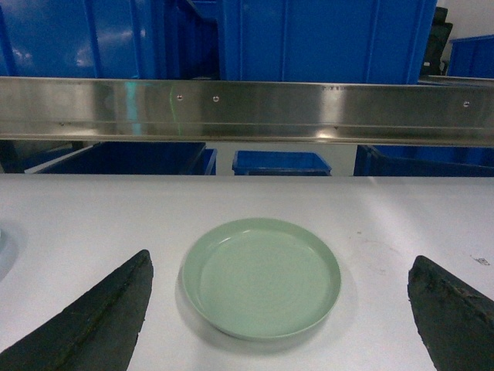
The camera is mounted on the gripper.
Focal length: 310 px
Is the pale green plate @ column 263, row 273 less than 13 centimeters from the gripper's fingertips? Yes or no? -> No
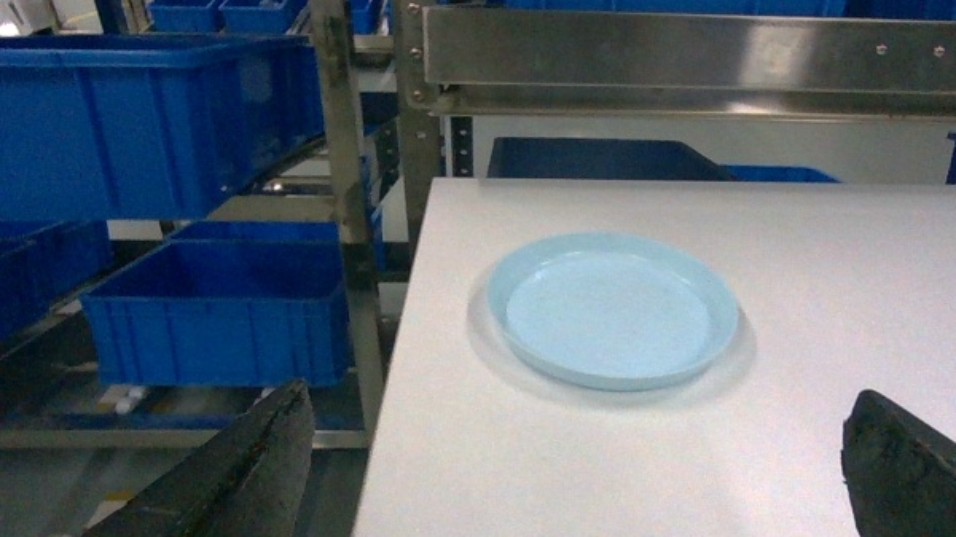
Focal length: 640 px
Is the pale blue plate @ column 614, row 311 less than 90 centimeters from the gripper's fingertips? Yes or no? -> Yes
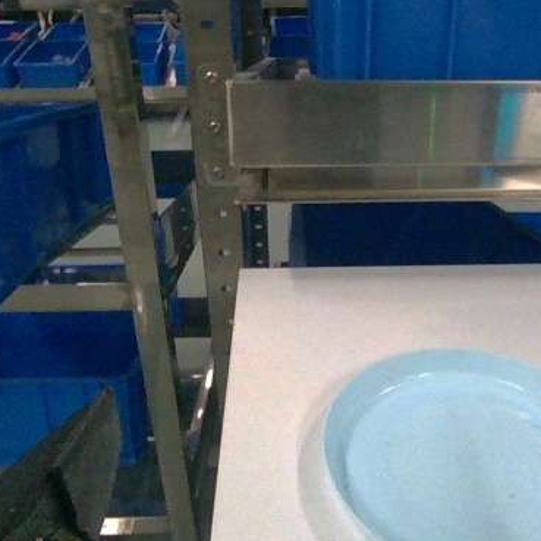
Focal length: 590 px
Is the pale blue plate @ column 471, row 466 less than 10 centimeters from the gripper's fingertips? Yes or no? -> No
